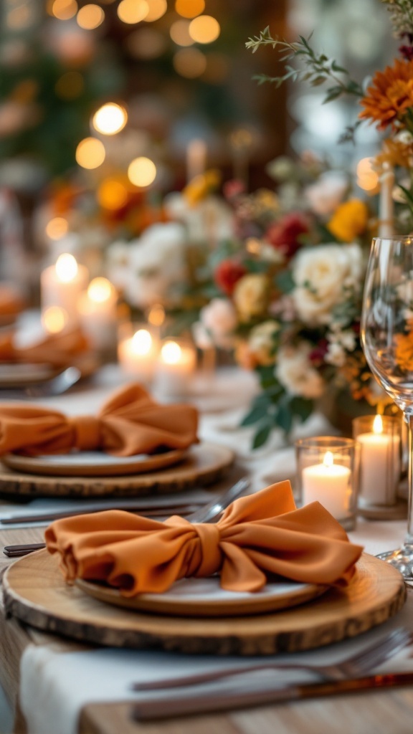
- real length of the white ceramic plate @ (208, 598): 18 cm.
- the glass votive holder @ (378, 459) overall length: 9 cm.
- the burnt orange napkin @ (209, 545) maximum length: 24 cm.
